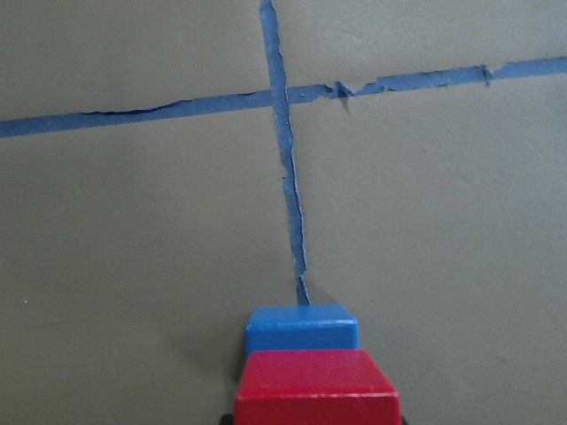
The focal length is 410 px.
From this vantage point, how far off is point [320, 130]?
A: 0.242 m
B: 0.395 m
A

From this vantage point, how far off is point [306, 81]?
A: 0.175 m
B: 0.245 m
C: 0.125 m
D: 0.089 m
B

From this vantage point, how far off is point [462, 256]?
A: 0.137 m
B: 0.238 m
B

From this vantage point, how far off is point [279, 74]?
A: 0.142 m
B: 0.245 m
C: 0.421 m
D: 0.082 m
B

